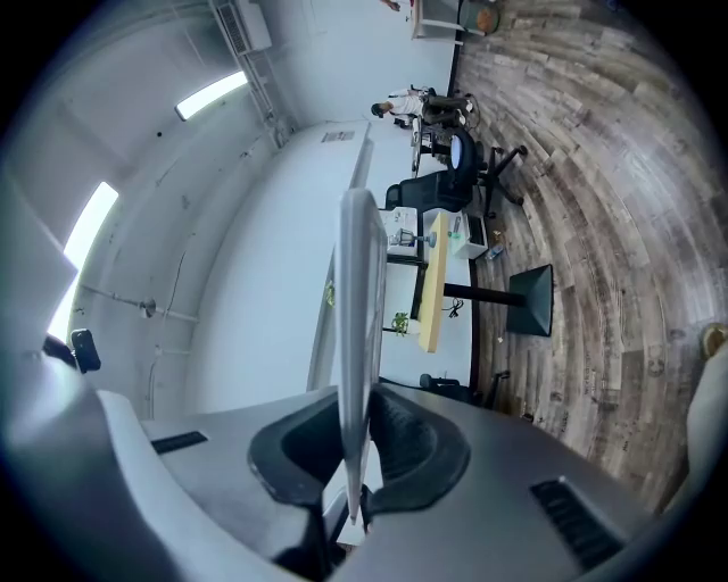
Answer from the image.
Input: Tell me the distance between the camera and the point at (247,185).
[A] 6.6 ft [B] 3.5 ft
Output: A
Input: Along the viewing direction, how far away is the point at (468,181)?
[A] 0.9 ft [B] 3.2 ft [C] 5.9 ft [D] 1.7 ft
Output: B
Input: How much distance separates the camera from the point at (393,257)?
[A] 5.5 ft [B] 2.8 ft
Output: B
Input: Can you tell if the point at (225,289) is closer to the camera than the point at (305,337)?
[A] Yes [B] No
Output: B
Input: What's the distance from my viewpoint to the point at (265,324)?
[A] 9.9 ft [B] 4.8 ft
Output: B
